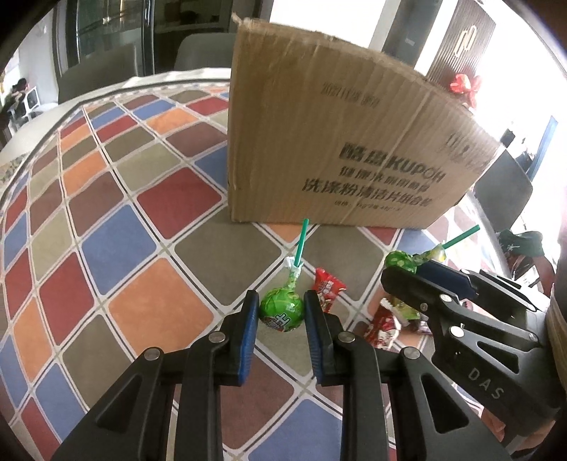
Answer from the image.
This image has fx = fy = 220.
Input: checking depth order, point 353,263 or point 241,189 nearer the camera?
1) point 241,189
2) point 353,263
Output: 1
Input: How far off is point 165,145 from whoever took this picture?
1) 147mm
2) 94mm
3) 60mm
4) 231mm
Output: 4
Input: I want the one farther from the camera, point 323,67 or point 106,250.
1) point 323,67
2) point 106,250
Output: 2
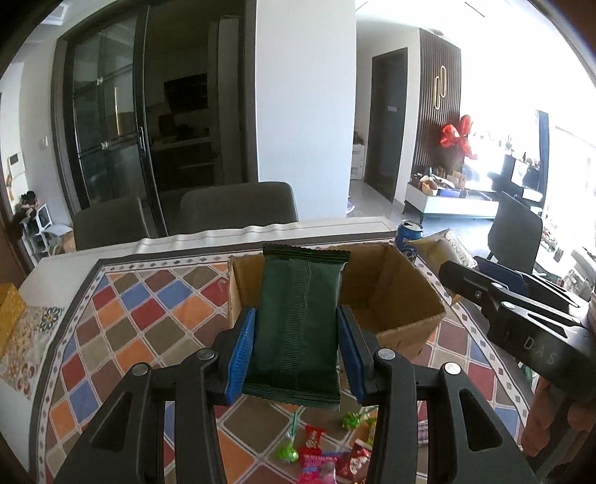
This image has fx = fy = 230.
Input: checking depth order, point 445,258 or point 183,119 nearer the camera?
1) point 445,258
2) point 183,119
Output: 1
Input: How far off is point 120,229 from whoever took this picture?
1) 308mm
2) 142mm
3) 668mm
Output: 3
Input: I want the one farther from the camera, point 134,204 or point 363,118.
1) point 134,204
2) point 363,118
Output: 2
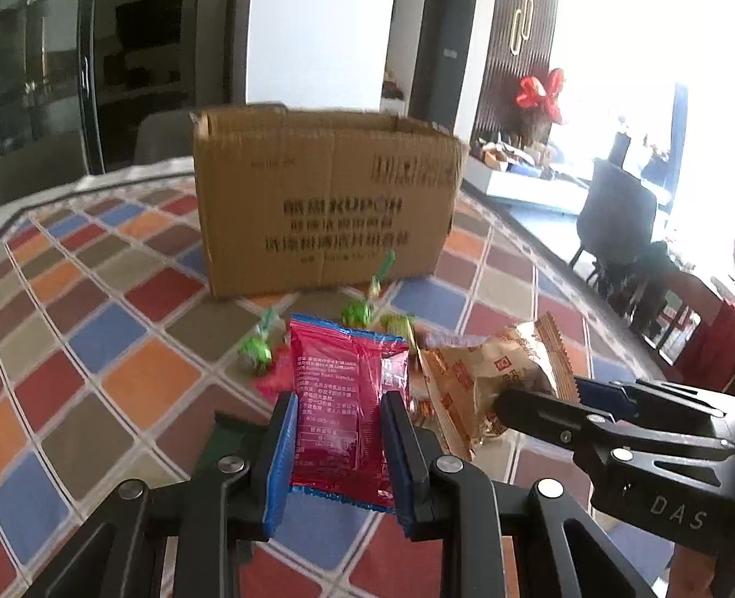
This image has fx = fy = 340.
Input: checking depth order, point 519,169 or point 502,360 nearer the camera?
1) point 519,169
2) point 502,360
Output: 2
Input: How far off is point 382,107 from whoever took this picture?
1) 6687mm
2) 2246mm
3) 4648mm
4) 3231mm
Output: 4
Input: I want the one farther from the camera, point 271,525 or point 592,155.
1) point 592,155
2) point 271,525
Output: 1
